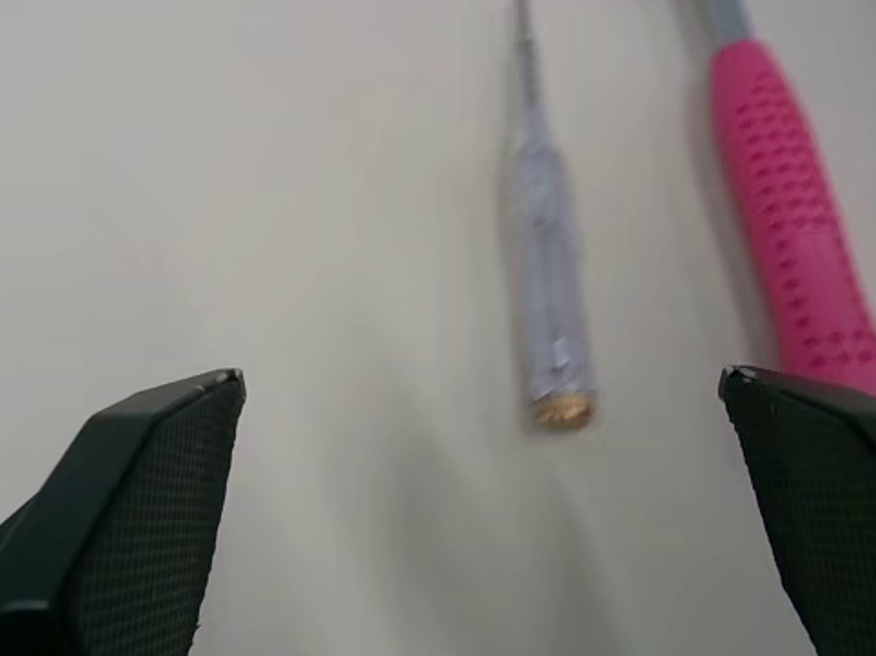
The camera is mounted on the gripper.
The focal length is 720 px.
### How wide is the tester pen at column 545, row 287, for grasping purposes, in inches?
0.7 inches

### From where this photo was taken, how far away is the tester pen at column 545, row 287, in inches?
6.1 inches

